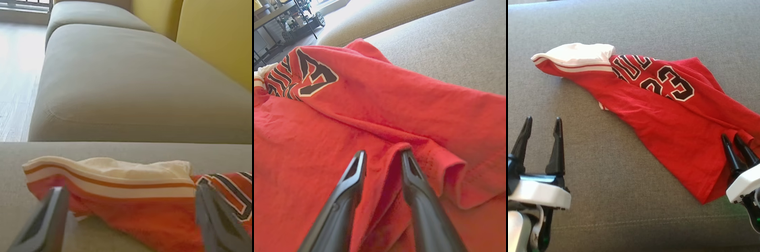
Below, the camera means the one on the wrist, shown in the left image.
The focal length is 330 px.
Given pixel column 75, row 227 and pixel column 16, row 158, return the one closer to the camera. Answer in JSON.
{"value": "pixel column 75, row 227"}
Given pixel column 180, row 103 and pixel column 150, row 251, return the one closer to the camera. Answer in JSON.
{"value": "pixel column 150, row 251"}
Given pixel column 249, row 158 and pixel column 47, row 91, return the one closer to the camera. Answer in JSON.
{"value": "pixel column 249, row 158"}
